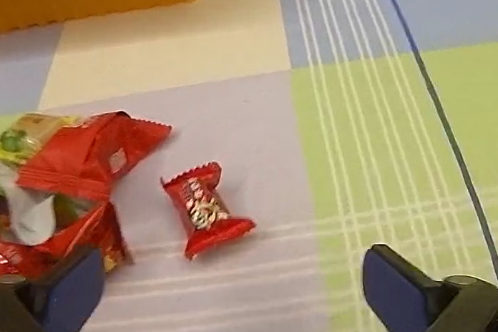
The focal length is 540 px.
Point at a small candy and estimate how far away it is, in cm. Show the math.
Position in the image: (192, 190)
Opposite edges: (187, 170), (221, 242)
Apparent span = sqrt((221 - 187)^2 + (242 - 170)^2) = 80 px
True span: about 3.5 cm
Depth = focal length * true span / apparent span = 540 * 3.5 / 80 = 23.6 cm
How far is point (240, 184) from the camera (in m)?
0.245
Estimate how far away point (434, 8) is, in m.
0.315
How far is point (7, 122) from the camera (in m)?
0.293
